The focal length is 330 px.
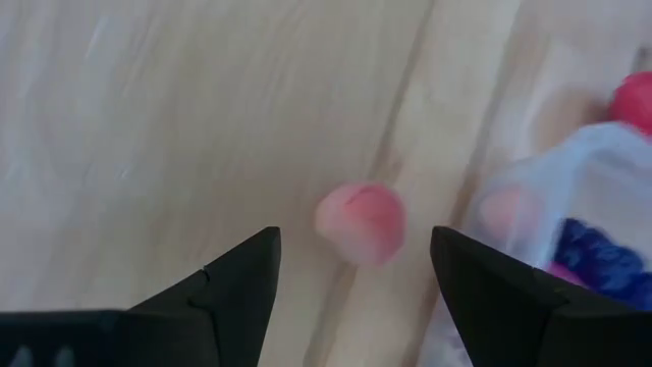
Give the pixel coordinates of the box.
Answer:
[571, 205]

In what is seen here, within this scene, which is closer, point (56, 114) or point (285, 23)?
point (56, 114)

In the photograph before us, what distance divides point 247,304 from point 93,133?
0.076 metres

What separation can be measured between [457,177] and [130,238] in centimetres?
13.4

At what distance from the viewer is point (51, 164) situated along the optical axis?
0.326ft

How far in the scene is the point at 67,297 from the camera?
0.336 ft

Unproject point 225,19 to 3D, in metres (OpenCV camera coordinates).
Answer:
(-0.036, -0.058, 0.114)

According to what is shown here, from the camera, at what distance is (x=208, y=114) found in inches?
4.48

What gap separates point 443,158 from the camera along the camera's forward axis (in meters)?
0.149

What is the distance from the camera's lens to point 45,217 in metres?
0.099

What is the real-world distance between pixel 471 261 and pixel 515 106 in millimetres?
115

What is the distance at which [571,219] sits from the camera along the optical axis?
151mm

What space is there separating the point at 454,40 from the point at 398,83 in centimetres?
3.6

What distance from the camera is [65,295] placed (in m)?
0.102

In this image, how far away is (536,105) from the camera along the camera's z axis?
16.7cm

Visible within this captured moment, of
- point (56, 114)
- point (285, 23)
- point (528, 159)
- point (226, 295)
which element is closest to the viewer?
point (226, 295)

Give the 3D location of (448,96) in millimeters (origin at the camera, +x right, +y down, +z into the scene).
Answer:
(54, -41, 148)

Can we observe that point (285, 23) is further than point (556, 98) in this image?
No
